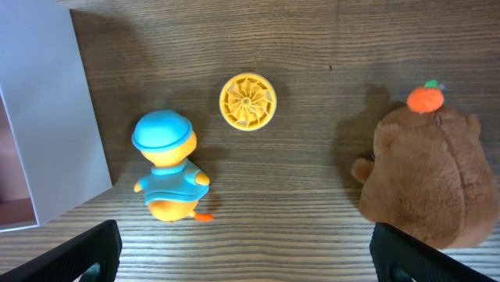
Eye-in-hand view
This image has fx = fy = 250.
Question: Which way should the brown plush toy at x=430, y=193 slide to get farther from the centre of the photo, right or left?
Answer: right

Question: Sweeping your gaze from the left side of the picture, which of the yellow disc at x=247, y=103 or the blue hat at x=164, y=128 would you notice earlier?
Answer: the blue hat

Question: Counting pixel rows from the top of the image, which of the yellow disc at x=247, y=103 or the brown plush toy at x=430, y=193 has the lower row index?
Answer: the yellow disc

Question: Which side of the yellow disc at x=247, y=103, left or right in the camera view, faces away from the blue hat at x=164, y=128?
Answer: right

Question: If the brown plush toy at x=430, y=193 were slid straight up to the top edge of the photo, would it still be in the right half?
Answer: yes

